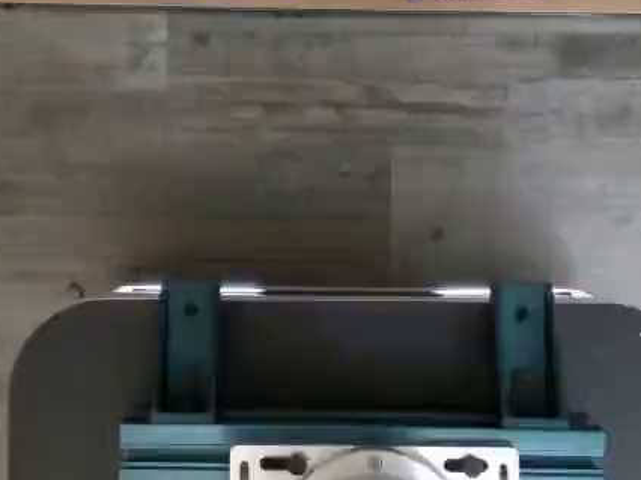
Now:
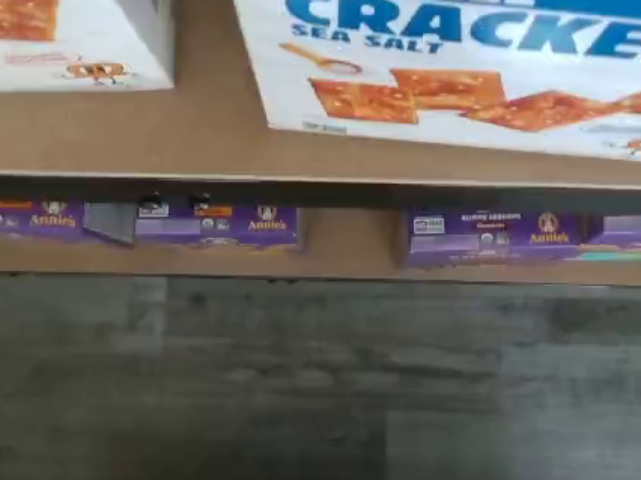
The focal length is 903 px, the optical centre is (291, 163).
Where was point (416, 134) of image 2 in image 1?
out of view
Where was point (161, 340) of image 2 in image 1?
[165, 79]
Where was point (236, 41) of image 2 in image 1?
out of view
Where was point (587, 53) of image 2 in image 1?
out of view
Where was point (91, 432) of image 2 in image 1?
[97, 168]
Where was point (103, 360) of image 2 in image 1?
[106, 98]
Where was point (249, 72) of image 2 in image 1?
out of view
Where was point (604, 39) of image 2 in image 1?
out of view
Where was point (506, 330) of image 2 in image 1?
[515, 65]
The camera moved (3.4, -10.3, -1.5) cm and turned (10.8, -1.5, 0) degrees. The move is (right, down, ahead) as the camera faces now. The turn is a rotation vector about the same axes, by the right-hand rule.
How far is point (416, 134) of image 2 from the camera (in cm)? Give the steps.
Match in image 1: out of view, so can't triangulate
Estimated depth ≈ 29.6 cm
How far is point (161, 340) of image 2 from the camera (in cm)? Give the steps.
Match in image 1: (165, 79)
Lens distortion: small
Without the rotation = (165, 79) rotated by (-10.8, 1.5, 0) degrees = (189, 250)
Shift in y = 250 − 340 = -90 px
Pixels from centre = 250 − 163 = 87 px
Depth = (focal length × move down − pixels from centre × move ahead) ÷ shift = (903 × (-10.3) − 87 × (-1.5)) ÷ (-90) = (-9300.9 − (-130.5)) ÷ (-90) = -9170.4 ÷ (-90) = 101.9 cm
